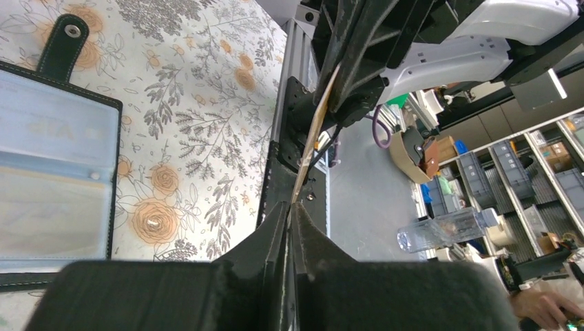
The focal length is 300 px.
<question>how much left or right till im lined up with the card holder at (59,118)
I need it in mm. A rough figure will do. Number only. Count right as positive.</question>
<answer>-174</answer>
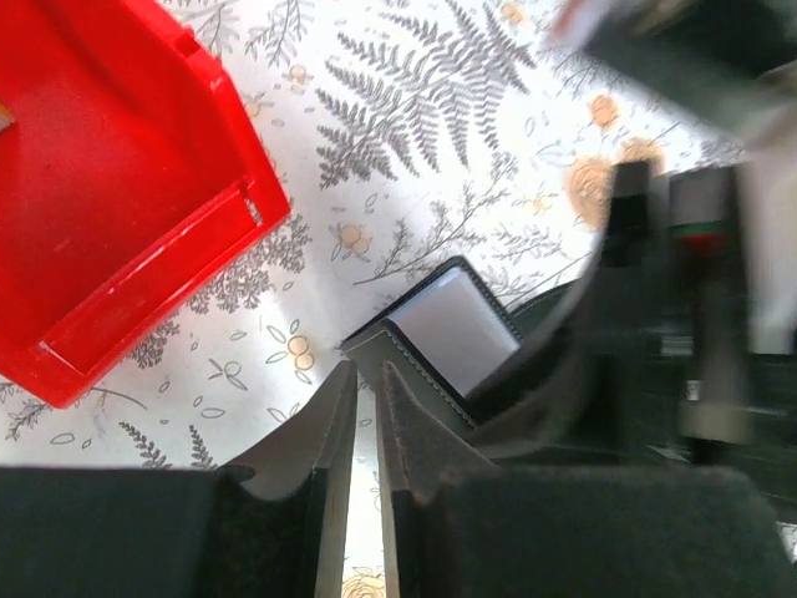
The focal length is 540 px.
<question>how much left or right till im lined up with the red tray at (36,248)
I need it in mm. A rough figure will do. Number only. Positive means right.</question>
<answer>-142</answer>
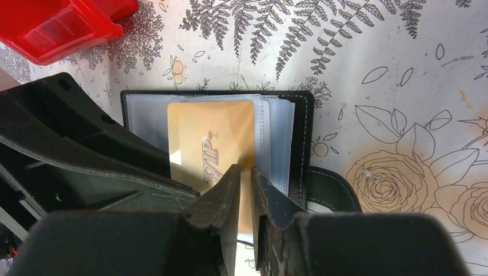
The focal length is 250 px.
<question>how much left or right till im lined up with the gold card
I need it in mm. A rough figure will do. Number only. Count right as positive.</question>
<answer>-21</answer>
